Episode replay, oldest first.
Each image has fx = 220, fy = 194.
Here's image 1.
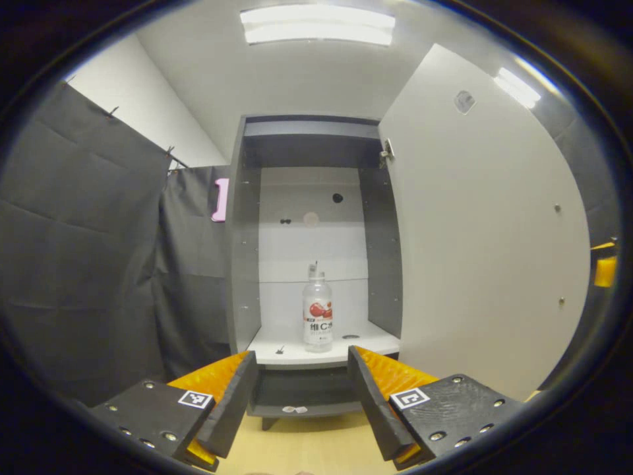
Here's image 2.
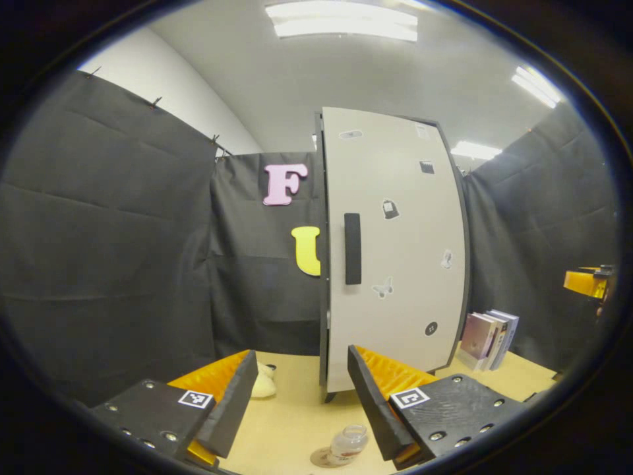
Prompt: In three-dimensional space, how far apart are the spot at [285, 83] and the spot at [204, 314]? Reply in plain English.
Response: It's about 309.6 cm.

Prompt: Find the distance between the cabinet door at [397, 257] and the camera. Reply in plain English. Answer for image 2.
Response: About 44.2 cm from the camera.

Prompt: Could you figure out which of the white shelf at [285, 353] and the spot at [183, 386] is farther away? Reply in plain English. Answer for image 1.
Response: Looks like the white shelf at [285, 353].

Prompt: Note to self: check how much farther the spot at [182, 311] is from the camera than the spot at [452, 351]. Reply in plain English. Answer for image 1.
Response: It's 69.9 cm deeper.

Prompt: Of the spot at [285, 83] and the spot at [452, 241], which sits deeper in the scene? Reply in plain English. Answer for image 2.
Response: The spot at [285, 83] sits farther back.

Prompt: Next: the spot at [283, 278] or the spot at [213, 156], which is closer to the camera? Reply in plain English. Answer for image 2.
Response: The spot at [283, 278] is closer.

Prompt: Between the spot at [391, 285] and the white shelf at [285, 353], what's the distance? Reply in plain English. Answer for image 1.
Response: That's roughly 31.9 cm.

